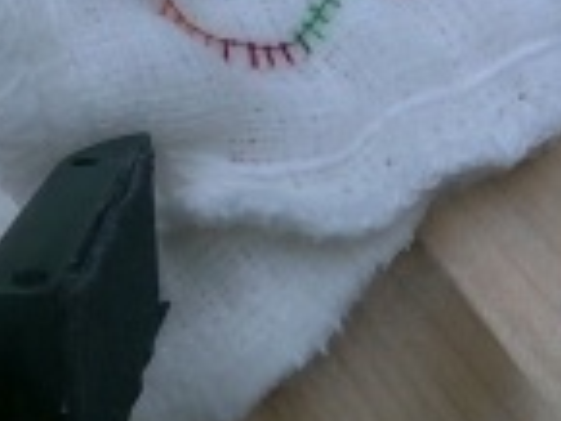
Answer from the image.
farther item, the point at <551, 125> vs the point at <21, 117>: the point at <551, 125>
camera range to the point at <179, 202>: 95mm
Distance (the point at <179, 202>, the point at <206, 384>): 25mm
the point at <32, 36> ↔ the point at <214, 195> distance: 28mm
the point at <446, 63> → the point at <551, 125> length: 17mm
